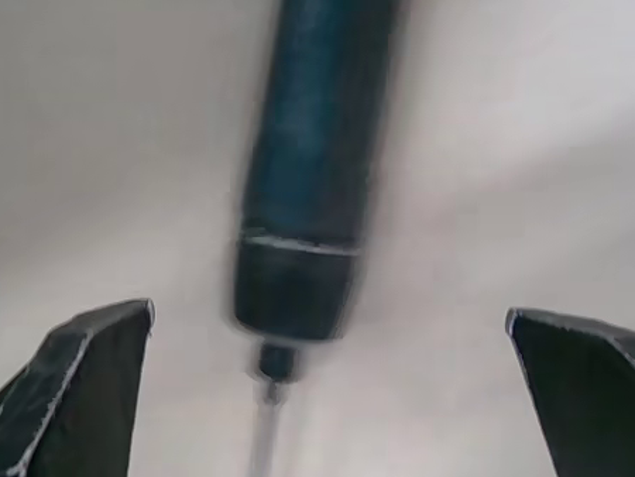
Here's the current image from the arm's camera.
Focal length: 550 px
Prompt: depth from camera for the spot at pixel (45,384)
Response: 65 millimetres

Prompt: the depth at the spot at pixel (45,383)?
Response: 65 millimetres

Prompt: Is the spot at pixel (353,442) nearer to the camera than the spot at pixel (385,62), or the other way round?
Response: the spot at pixel (385,62)

